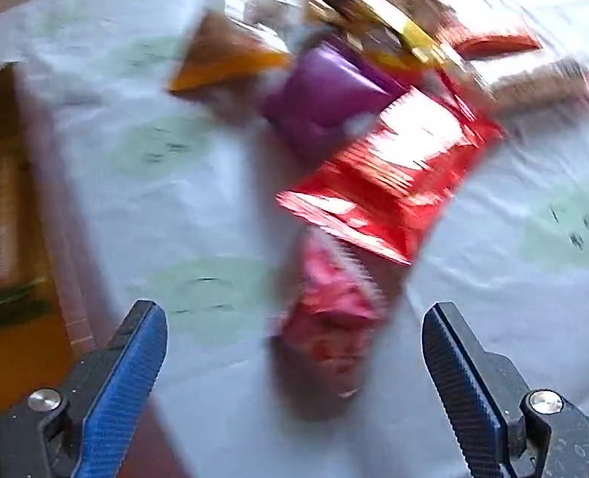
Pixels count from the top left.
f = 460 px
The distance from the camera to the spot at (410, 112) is 22.5 centimeters.
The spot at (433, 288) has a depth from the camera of 19.3 centimeters.
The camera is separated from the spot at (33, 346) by 20.2 centimeters.
